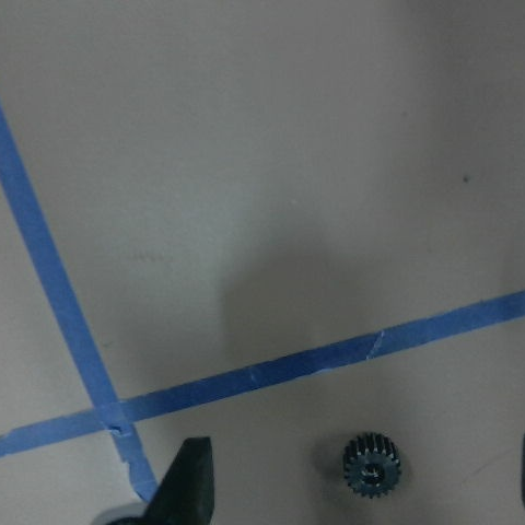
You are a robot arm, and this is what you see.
The true width of the bearing gear is 2.1 centimeters.
